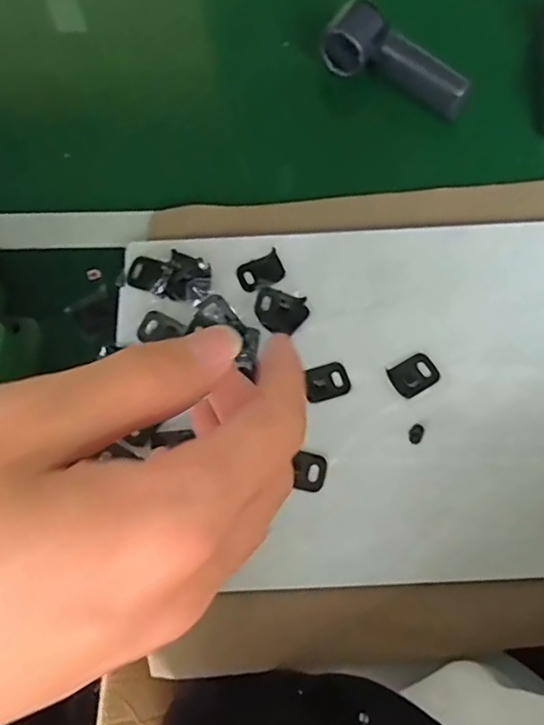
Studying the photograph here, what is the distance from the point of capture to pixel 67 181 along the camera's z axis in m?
1.05

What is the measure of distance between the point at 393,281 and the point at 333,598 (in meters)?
0.27

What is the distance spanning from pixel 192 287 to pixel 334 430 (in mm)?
167

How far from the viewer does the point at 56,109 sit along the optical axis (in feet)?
3.11

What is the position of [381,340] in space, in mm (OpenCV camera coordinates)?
(93, -19, 472)

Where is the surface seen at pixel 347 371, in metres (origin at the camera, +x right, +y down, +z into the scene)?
(0.062, 0.007, 0.461)

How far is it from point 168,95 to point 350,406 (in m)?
0.72

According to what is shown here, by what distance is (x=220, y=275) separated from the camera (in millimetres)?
493

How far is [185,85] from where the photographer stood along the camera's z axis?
36.03 inches

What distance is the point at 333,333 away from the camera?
0.47 meters

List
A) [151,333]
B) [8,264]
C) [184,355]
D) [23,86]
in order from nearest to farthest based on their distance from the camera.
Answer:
1. [184,355]
2. [151,333]
3. [8,264]
4. [23,86]

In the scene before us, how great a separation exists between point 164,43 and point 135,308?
58.6cm

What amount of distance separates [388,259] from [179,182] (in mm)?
680

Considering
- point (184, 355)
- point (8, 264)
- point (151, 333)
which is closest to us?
point (184, 355)

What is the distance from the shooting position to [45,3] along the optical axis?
0.81 meters

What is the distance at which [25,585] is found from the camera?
0.323ft

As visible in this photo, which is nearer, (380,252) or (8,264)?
(380,252)

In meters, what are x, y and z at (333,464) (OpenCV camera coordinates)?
(0.048, 0.079, 0.433)

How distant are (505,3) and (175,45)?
0.48m

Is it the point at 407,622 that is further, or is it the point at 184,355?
the point at 407,622

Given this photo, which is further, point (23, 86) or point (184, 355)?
point (23, 86)

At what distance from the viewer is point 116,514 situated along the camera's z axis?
0.11m

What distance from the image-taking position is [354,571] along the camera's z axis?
41.3cm
